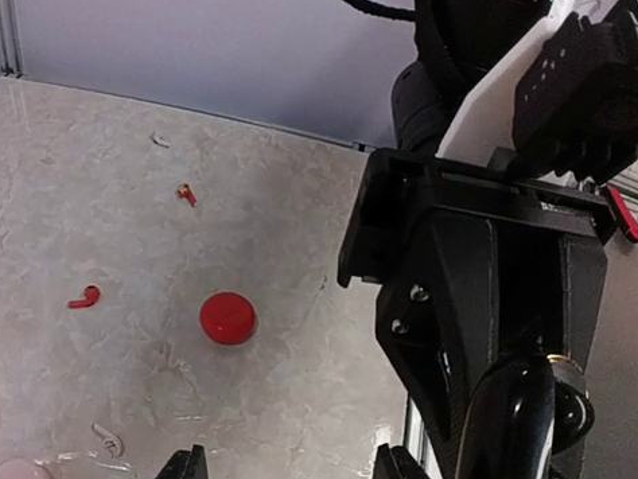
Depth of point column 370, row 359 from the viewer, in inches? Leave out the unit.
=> 16.8
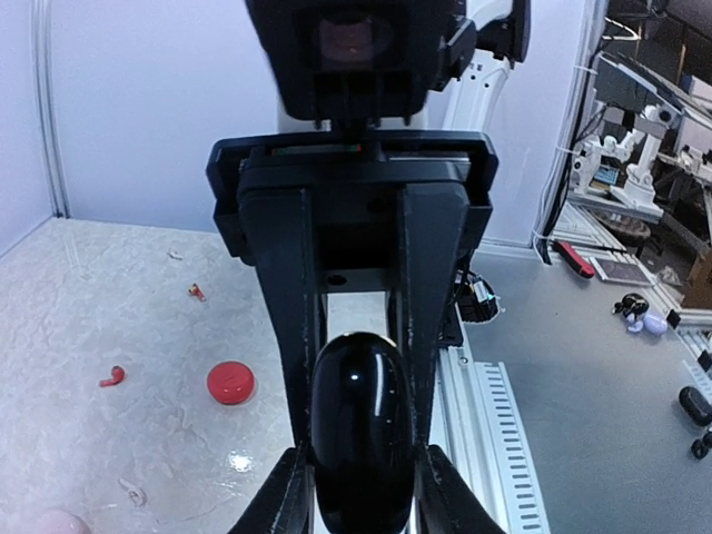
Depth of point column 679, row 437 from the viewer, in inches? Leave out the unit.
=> 13.4
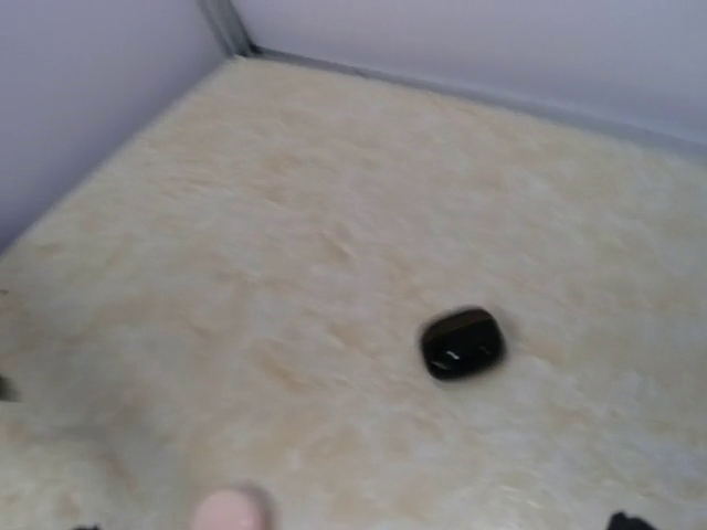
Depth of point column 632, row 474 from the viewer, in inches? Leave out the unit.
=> 11.1
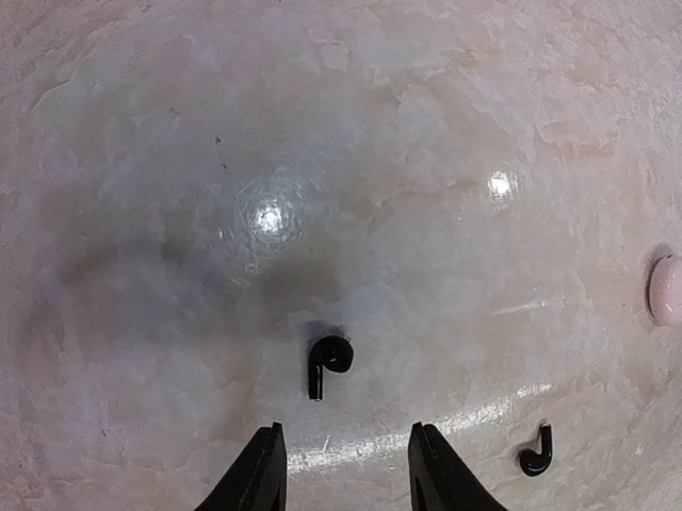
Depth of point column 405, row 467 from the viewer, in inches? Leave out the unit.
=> 6.7
